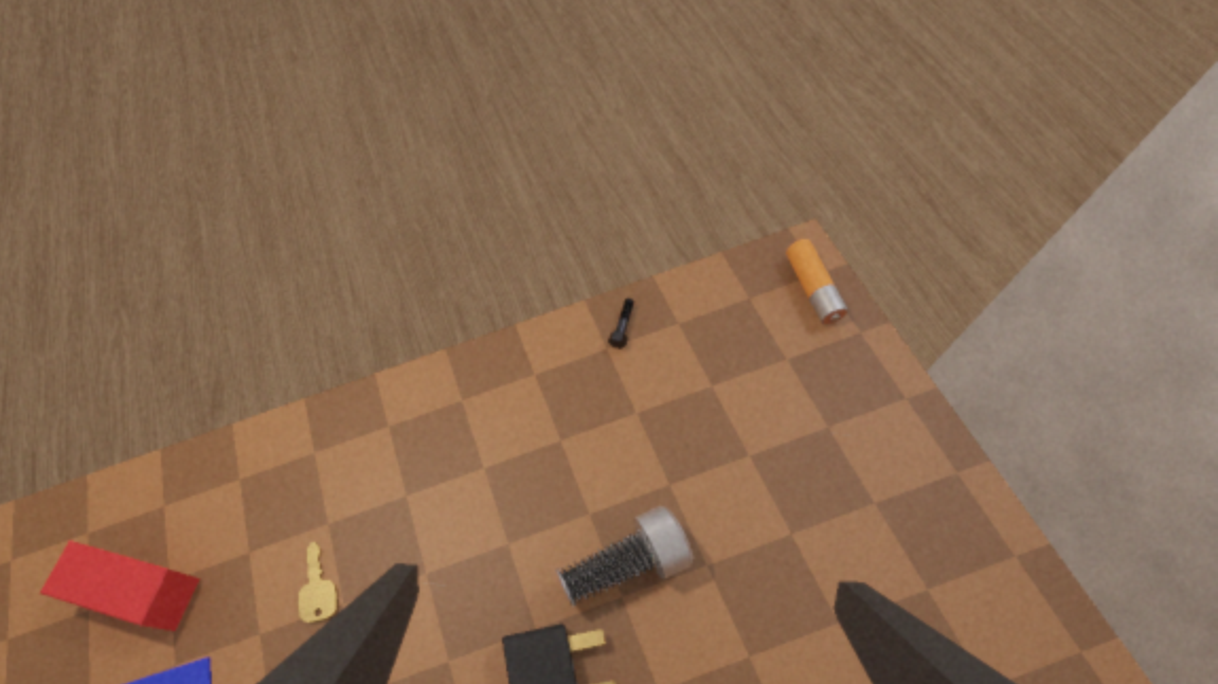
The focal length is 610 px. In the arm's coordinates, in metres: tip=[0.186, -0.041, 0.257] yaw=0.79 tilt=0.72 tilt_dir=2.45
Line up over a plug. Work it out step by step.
Plug: at (549, 676)
Spot straight below the gripper: (618, 659)
Error right in the picture ≈ -0.030 m
Error up in the picture ≈ -0.010 m
Picture right, in the arm's axes = (cos(yaw), sin(yaw)) = (cos(0.79), sin(0.79)) = (0.704, 0.710)
Picture up, in the arm's axes = (-sin(yaw), cos(yaw)) = (-0.710, 0.704)
Move = error right × picture right + error up × picture up = -0.030 × (0.704, 0.710) + (-0.010) × (-0.710, 0.704) = (-0.014, -0.028) m
New position = tip + move = (0.186, -0.041) + (-0.014, -0.028) = (0.172, -0.069) m
Distance to move = √((-0.014)² + (-0.028)²) = 0.031 m
Already lined up (within 0.02 m)? 0.031 ≥ 0.02, so no
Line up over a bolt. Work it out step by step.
Bolt: at (632, 555)
Spot straight below the gripper: (618, 659)
Error right in the picture ≈ 0.007 m
Error up in the picture ≈ 0.043 m
Picture right, in the arm's axes = (cos(yaw), sin(yaw)) = (cos(0.79), sin(0.79)) = (0.704, 0.710)
Picture up, in the arm's axes = (-sin(yaw), cos(yaw)) = (-0.710, 0.704)
Move = error right × picture right + error up × picture up = 0.007 × (0.704, 0.710) + 0.043 × (-0.710, 0.704) = (-0.026, 0.035) m
New position = tip + move = (0.186, -0.041) + (-0.026, 0.035) = (0.160, -0.006) m
Distance to move = √((-0.026)² + 0.035²) = 0.044 m
Already lined up (within 0.02 m)? 0.044 ≥ 0.02, so no
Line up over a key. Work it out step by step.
Key: at (316, 591)
Spot straight below the gripper: (618, 659)
Error right in the picture ≈ -0.150 m
Error up in the picture ≈ 0.026 m
Picture right, in the arm's axes = (cos(yaw), sin(yaw)) = (cos(0.79), sin(0.79)) = (0.704, 0.710)
Picture up, in the arm's axes = (-sin(yaw), cos(yaw)) = (-0.710, 0.704)
Move = error right × picture right + error up × picture up = -0.150 × (0.704, 0.710) + 0.026 × (-0.710, 0.704) = (-0.124, -0.088) m
New position = tip + move = (0.186, -0.041) + (-0.124, -0.088) = (0.062, -0.129) m
Distance to move = √((-0.124)² + (-0.088)²) = 0.152 m
Already lined up (within 0.02 m)? 0.152 ≥ 0.02, so no
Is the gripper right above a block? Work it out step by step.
Block: at (119, 587)
Spot straight below the gripper: (618, 659)
Error right in the picture ≈ -0.237 m
Error up in the picture ≈ 0.021 m
Picture right, in the arm's axes = (cos(yaw), sin(yaw)) = (cos(0.79), sin(0.79)) = (0.704, 0.710)
Picture up, in the arm's axes = (-sin(yaw), cos(yaw)) = (-0.710, 0.704)
Move = error right × picture right + error up × picture up = -0.237 × (0.704, 0.710) + 0.021 × (-0.710, 0.704) = (-0.182, -0.153) m
New position = tip + move = (0.186, -0.041) + (-0.182, -0.153) = (0.004, -0.194) m
Distance to move = √((-0.182)² + (-0.153)²) = 0.238 m
Lined up (within 0.02 m)? 0.238 ≥ 0.02, so no
